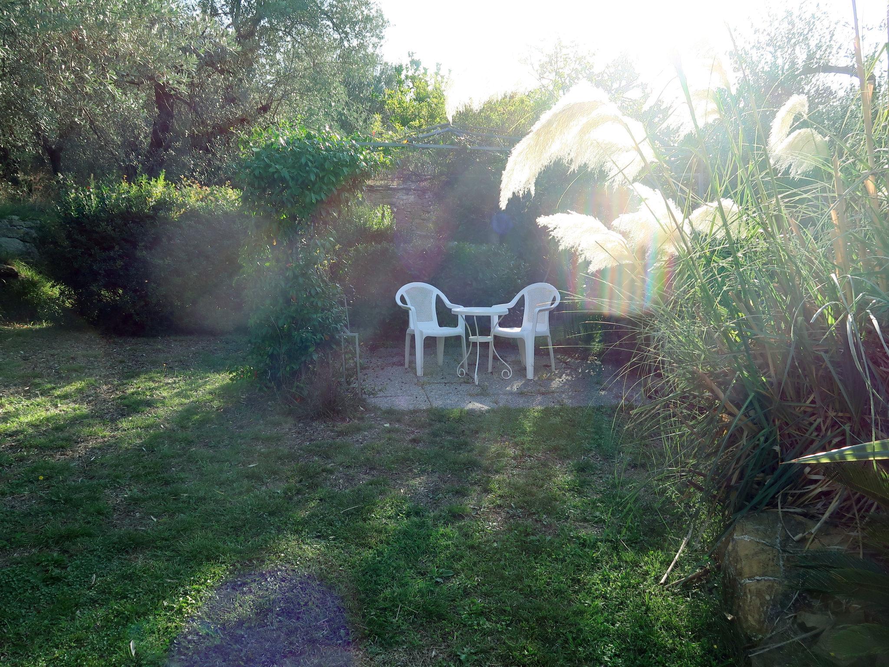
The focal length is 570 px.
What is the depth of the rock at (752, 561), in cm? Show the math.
Endpoints: (723, 561), (781, 561)
Actual size ≈ 18.6 cm
Size in pixels = 781 - 723 = 58 px
Depth = focal length · actual size / size in pixels = 570 · 18.6 / 58 = 182.8 cm
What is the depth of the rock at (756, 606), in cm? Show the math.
Endpoints: (758, 576), (758, 637)
Actual size ≈ 19.0 cm
Size in pixels = 637 - 576 = 61 px
Depth = focal length · actual size / size in pixels = 570 · 19.0 / 61 = 177.5 cm
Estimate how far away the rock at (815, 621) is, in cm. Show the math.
Endpoints: (796, 617), (833, 623)
Actual size ≈ 10.8 cm
Size in pixels = √((833 - 796)² + (623 - 617)²) = 37 px
Depth = focal length · actual size / size in pixels = 570 · 10.8 / 37 = 166.4 cm
